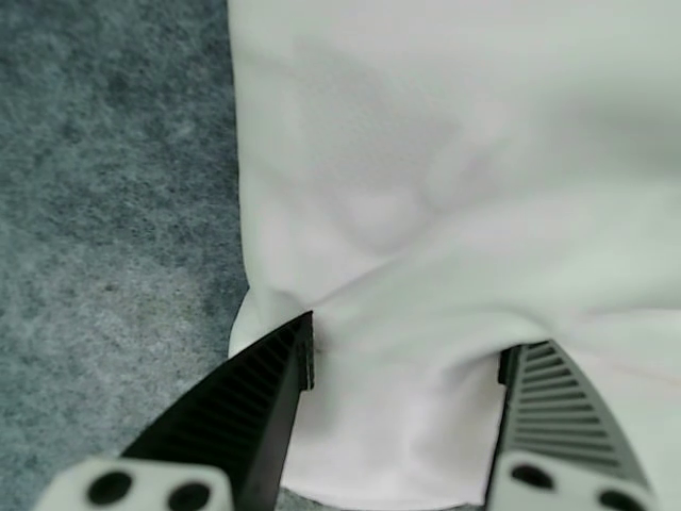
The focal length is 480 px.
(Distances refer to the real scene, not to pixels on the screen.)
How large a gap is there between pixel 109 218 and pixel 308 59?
0.069 metres

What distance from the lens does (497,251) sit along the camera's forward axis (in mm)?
111

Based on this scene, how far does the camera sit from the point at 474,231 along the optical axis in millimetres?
110

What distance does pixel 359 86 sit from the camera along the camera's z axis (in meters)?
0.102

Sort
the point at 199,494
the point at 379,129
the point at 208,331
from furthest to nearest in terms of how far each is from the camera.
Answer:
1. the point at 208,331
2. the point at 379,129
3. the point at 199,494

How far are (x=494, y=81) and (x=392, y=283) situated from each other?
0.050 m

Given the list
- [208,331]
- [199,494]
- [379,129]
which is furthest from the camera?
[208,331]

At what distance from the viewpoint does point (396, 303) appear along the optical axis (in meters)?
0.118

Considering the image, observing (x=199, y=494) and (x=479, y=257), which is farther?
(x=479, y=257)

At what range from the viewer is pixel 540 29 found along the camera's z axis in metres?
0.098

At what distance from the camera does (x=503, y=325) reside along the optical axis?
0.374ft

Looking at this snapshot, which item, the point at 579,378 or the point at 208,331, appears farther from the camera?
the point at 208,331

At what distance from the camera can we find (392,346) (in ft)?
0.401

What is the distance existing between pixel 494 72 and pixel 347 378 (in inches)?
3.19

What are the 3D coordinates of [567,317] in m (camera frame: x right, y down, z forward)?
(0.055, 0.015, 0.112)

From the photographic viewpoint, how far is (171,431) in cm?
8.4

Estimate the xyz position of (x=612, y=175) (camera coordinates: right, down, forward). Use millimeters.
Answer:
(61, -16, 105)

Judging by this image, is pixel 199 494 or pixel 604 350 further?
pixel 604 350

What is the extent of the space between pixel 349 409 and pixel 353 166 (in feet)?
0.215

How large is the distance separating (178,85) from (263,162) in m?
0.028

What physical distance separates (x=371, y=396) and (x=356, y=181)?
2.27 inches

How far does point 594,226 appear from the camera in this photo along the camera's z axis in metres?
0.109

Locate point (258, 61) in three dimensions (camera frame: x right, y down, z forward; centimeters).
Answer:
(-1.6, -4.1, 10.5)
